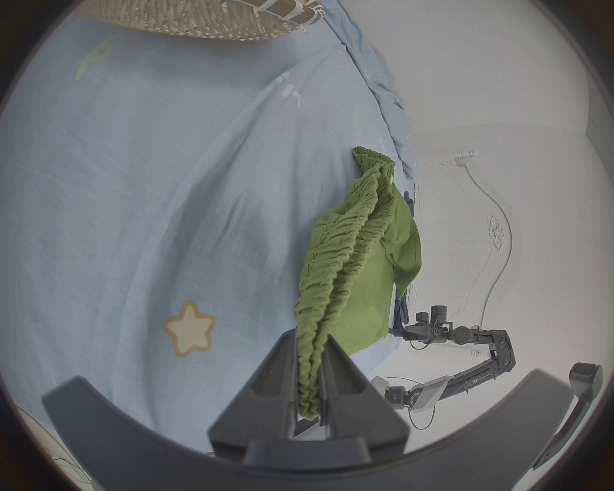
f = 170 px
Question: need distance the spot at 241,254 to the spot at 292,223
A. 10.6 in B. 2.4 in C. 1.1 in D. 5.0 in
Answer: B.

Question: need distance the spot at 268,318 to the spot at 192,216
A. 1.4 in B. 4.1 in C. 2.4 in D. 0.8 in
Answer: B.

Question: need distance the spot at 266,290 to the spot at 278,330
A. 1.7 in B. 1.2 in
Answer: A.

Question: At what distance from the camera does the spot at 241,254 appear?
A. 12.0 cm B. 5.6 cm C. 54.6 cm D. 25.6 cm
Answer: A.

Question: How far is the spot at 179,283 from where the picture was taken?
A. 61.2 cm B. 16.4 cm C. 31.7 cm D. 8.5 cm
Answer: D.

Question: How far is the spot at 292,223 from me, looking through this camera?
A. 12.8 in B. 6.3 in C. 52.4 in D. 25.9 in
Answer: B.

